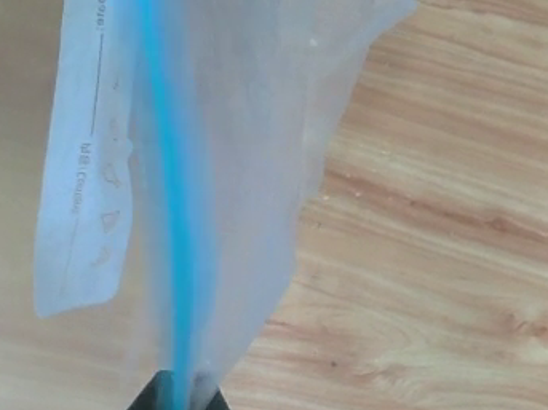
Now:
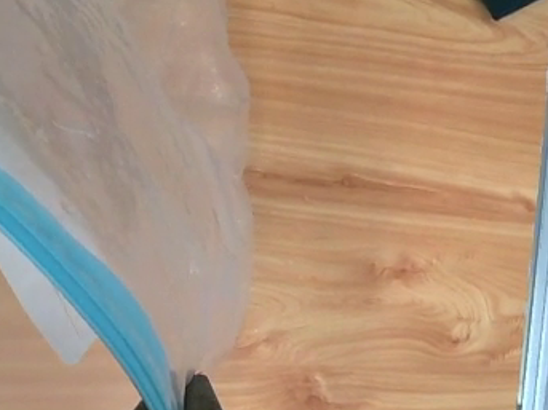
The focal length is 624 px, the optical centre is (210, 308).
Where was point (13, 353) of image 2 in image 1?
[130, 332]
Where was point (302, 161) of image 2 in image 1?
[455, 196]
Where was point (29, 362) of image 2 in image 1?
[143, 345]
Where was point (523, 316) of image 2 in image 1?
out of view
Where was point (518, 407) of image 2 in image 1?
out of view
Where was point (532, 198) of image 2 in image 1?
out of view
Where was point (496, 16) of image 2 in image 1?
out of view
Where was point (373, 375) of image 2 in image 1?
out of view
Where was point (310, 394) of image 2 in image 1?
out of view
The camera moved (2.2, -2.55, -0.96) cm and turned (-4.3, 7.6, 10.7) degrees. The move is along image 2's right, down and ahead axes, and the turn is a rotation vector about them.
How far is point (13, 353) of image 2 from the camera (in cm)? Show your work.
Same point in image 1: (130, 332)
Lens distortion: small
With the camera's turn undone = (130, 332) rotated by (4.3, -7.6, -10.7) degrees = (46, 308)
Parallax in y = 308 - 353 = -45 px
Pixels from centre = 308 - 308 = 0 px
Depth = (focal length * move down - pixels from centre * move ahead) / parallax = (624 * (-2.55) - 0 * (-0.96)) / (-45) = (-1591.2 - 0) / (-45) = -1591.2 / (-45) = 35.4 cm
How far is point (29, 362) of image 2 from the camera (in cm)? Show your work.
Same point in image 1: (143, 345)
Lens distortion: small
With the camera's turn undone = (143, 345) rotated by (4.3, -7.6, -10.7) degrees = (62, 318)
Parallax in y = 318 - 362 = -44 px
Pixels from centre = 318 - 308 = 10 px
Depth = (focal length * move down - pixels from centre * move ahead) / parallax = (624 * (-2.55) - 10 * (-0.96)) / (-44) = (-1591.2 - (-9.6)) / (-44) = -1581.6 / (-44) = 35.9 cm
